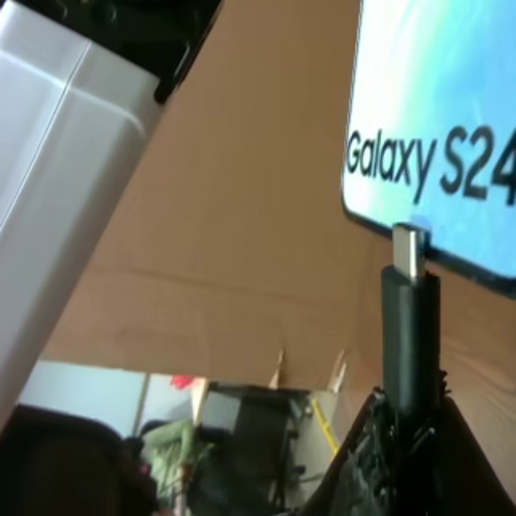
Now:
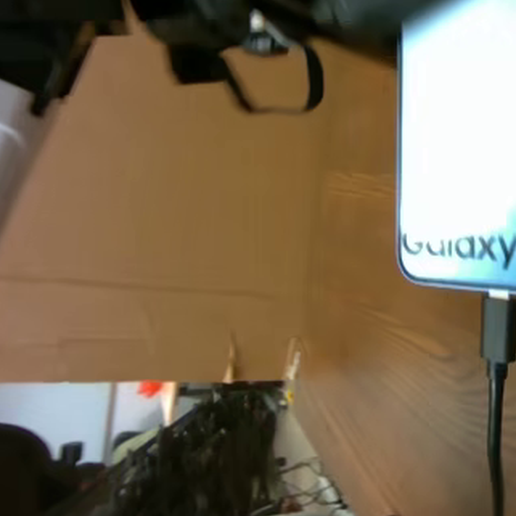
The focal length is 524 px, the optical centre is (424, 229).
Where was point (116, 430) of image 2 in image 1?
[145, 417]
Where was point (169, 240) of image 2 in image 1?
[233, 239]
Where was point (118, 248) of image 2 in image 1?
[184, 242]
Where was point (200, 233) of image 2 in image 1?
[263, 236]
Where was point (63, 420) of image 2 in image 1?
[98, 403]
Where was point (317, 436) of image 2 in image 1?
hidden
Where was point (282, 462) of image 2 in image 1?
[301, 470]
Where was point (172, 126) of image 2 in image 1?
[249, 128]
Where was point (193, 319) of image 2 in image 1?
[247, 320]
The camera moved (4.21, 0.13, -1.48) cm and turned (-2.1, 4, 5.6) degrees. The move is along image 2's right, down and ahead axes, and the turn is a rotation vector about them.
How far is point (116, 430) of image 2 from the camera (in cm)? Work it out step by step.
Match in image 1: (145, 417)
Lens distortion: small
Corrected for the turn = (145, 417) rotated by (2.1, -4, -5.6) degrees = (120, 431)
Shift in x = 120 - 116 = 4 px, too small to triangulate
Depth by eye ≈ 326.0 cm
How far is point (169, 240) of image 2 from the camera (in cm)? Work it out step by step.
Match in image 1: (233, 239)
Lens distortion: small
Corrected for the turn = (233, 239) rotated by (2.1, -4, -5.6) degrees = (192, 241)
Shift in x = 192 - 169 = 23 px
Pixels from centre = 192 - 424 = -232 px
Depth = (focal length × move right - pixels from centre × move ahead) / shift = (524 × 4.21 - (-232) × (-1.48)) / 23 = (2206.04 - 343.36) / 23 = 1862.68 / 23 = 81.0 cm
